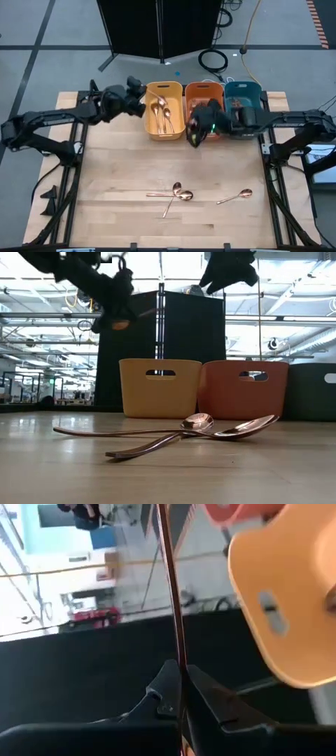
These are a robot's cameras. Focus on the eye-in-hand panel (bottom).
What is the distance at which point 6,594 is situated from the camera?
336.9 cm

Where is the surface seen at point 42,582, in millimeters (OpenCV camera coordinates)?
(-1912, -728, 3665)

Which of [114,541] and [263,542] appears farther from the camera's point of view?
[114,541]

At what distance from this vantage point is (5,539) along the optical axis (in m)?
3.415

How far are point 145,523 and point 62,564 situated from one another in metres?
1.539

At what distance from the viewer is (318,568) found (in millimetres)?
306

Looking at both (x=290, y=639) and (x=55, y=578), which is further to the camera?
(x=55, y=578)

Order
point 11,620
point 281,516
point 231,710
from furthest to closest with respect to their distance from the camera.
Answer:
1. point 11,620
2. point 281,516
3. point 231,710

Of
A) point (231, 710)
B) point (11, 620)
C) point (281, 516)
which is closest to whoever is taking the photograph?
point (231, 710)

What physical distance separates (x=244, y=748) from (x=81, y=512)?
3.810 metres

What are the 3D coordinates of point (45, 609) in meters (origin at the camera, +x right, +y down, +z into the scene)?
(-1.881, -0.320, 3.692)

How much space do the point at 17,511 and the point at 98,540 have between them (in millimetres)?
1160

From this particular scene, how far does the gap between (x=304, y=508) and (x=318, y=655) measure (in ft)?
0.533

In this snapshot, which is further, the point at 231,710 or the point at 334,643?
the point at 334,643

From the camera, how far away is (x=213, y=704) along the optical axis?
0.067 m

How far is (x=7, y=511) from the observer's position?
341.7cm

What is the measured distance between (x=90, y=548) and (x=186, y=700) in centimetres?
412.9

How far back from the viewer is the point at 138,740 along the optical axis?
3.5 centimetres

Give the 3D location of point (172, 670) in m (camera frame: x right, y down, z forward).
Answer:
(0.002, 0.016, 0.095)

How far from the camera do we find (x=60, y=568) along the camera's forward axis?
375.8cm

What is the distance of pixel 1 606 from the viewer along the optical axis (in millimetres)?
3303

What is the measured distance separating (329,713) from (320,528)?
243 mm

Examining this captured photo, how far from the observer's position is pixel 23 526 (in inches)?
137.70
